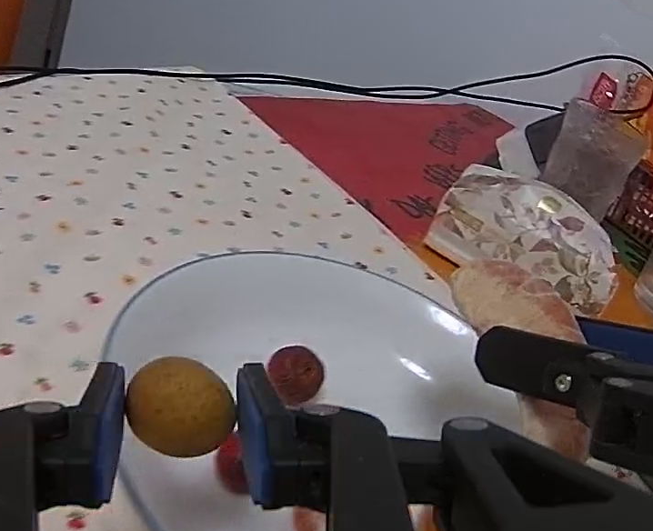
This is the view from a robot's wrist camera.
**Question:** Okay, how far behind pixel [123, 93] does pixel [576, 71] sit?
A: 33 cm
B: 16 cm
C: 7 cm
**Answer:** A: 33 cm

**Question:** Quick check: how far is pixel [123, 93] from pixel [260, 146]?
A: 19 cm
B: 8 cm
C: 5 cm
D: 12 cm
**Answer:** D: 12 cm

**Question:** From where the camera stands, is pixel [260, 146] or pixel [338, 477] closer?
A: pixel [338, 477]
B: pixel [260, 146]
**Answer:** A: pixel [338, 477]

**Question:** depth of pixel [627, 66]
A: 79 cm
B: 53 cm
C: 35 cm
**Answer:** A: 79 cm

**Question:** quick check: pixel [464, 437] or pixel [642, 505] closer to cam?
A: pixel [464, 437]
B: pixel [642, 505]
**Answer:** B: pixel [642, 505]

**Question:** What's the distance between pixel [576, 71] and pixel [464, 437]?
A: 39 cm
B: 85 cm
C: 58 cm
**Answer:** B: 85 cm

